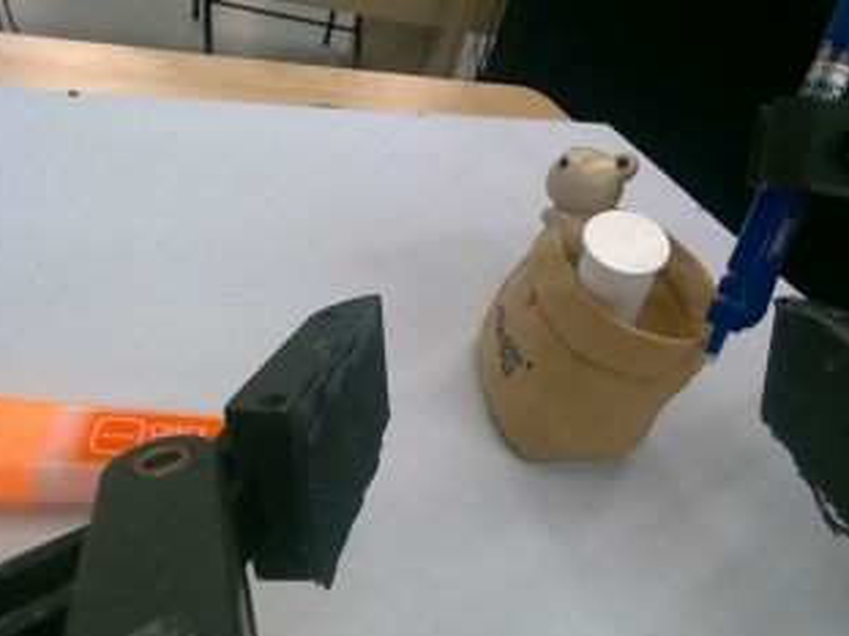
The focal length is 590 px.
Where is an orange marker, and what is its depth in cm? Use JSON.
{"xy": [47, 446], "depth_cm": 15.4}
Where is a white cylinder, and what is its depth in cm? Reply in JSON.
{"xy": [621, 260], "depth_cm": 17.6}
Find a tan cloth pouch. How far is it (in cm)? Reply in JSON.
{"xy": [580, 369], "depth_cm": 19.7}
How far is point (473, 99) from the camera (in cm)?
52.3
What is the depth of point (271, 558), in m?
0.072
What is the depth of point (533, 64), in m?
1.366
